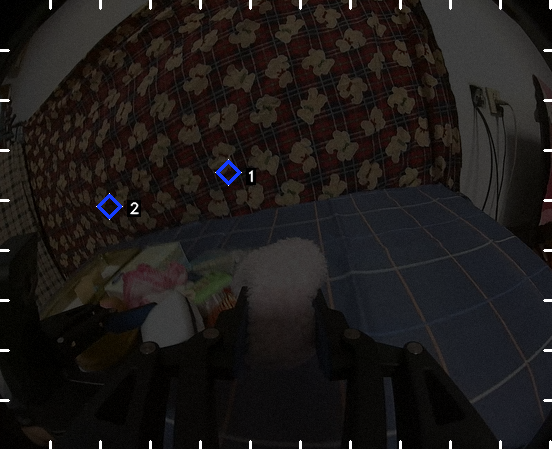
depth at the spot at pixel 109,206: 0.538 meters.
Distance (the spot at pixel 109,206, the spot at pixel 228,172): 0.431 meters.
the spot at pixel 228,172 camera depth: 0.496 meters.
